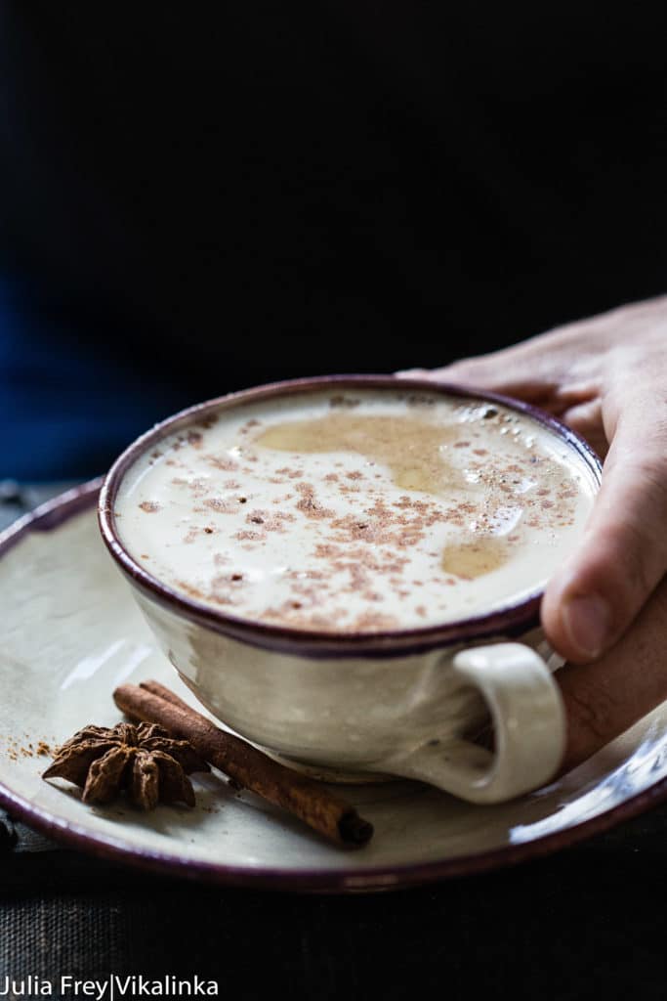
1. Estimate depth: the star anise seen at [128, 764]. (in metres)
around 0.377 metres
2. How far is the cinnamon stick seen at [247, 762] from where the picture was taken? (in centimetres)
around 38.5 centimetres
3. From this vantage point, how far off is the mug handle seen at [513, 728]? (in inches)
around 12.9 inches
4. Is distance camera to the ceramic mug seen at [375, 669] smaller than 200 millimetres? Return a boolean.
false
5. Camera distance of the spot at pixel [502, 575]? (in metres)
around 0.364 metres
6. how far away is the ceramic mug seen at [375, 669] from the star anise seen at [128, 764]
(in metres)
around 0.070 metres
